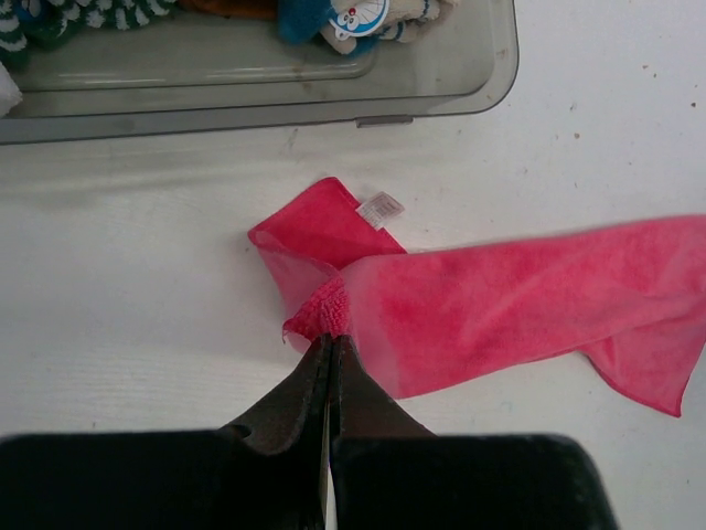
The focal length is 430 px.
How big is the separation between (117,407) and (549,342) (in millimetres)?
355

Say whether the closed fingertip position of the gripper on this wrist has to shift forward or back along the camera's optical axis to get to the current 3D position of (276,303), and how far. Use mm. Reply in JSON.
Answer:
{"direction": "forward", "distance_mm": 178}

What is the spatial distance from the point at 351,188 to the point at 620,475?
15.75 inches

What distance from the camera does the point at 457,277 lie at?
36.3 centimetres

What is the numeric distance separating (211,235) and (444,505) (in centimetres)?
30.6

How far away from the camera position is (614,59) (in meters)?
0.419

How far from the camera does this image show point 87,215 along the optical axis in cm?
28.7

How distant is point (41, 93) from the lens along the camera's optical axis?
27.6 cm

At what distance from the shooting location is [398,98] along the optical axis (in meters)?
0.262

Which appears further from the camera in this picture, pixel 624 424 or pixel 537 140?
pixel 624 424

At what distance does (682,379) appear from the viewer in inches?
18.00

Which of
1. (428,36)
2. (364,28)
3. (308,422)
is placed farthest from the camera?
(428,36)

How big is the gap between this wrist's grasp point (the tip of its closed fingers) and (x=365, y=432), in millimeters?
77

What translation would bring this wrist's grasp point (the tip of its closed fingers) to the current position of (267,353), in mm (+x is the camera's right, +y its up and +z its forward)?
(-62, -40, 178)

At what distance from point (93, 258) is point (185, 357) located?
0.301 feet

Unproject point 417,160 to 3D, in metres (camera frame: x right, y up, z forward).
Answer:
(0.048, 0.090, 0.359)

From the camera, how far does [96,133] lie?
208 millimetres

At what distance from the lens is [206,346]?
313mm

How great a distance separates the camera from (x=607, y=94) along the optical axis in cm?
41.7

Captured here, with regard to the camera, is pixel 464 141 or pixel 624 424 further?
pixel 624 424

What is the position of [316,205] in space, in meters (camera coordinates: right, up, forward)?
(-0.034, 0.048, 0.333)

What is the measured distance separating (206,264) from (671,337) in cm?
46.9

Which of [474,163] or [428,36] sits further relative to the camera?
[474,163]

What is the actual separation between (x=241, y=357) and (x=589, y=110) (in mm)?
390

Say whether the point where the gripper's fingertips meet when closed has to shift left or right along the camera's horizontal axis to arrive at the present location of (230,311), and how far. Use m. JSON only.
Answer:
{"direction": "left", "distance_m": 0.088}

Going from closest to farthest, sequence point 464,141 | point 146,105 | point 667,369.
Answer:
point 146,105
point 464,141
point 667,369

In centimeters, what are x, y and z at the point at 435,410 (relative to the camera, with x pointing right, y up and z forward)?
(6.5, -12.2, 37.0)
